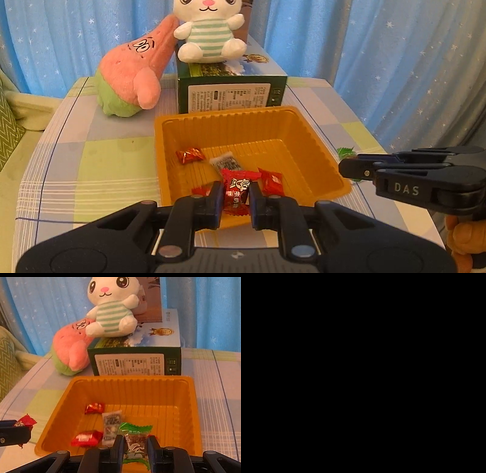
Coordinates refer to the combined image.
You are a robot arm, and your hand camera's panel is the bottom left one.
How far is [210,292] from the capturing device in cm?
55.5

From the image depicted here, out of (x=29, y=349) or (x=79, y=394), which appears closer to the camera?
(x=79, y=394)

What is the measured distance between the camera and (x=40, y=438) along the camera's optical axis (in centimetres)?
30.0

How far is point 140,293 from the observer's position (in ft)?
1.42

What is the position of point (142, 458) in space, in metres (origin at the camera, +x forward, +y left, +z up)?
(0.118, -0.015, -0.057)

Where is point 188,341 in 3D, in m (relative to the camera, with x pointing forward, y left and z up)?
(0.616, -0.234, 0.120)

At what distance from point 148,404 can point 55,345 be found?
0.33 meters

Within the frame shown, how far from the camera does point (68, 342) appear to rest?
510mm

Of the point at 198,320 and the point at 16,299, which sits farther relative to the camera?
the point at 16,299

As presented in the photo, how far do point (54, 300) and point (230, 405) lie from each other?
97.0cm

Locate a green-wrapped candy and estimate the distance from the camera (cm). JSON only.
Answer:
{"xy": [135, 442], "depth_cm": 12.7}

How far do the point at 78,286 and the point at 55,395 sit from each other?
0.52 meters

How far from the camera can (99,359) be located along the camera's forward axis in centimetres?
41.9

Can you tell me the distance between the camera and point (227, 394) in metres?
0.40

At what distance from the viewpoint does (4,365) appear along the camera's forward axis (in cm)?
109.0

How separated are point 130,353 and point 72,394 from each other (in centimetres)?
15.7

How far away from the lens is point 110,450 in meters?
0.10

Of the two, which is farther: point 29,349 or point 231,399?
point 29,349
